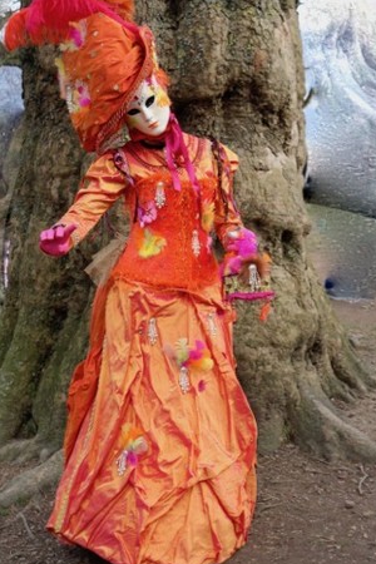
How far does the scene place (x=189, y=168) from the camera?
3.39m

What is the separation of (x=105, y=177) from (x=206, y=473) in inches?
39.3

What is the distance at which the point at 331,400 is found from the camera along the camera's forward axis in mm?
4665

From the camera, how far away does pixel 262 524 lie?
12.2 ft

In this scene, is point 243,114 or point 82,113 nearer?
point 82,113

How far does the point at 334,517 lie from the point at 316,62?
6177 mm

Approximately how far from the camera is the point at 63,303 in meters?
4.56

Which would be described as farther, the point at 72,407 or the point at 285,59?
the point at 285,59

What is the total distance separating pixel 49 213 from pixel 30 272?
10.9 inches

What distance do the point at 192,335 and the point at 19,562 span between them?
1060mm

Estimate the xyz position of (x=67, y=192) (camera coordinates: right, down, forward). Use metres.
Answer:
(-0.53, -0.39, 4.47)

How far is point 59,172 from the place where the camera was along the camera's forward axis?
4460 mm

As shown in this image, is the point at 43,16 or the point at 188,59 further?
the point at 188,59

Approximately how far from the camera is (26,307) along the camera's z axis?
183 inches

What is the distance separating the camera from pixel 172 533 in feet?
10.7

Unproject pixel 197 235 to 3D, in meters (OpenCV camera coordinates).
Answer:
(0.03, -0.16, 3.45)

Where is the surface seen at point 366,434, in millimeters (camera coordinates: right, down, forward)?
(763, 650, 4448)

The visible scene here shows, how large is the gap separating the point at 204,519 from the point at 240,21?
1984mm

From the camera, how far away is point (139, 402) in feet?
10.9

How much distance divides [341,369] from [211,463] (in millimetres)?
1673

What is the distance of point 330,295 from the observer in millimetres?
7992
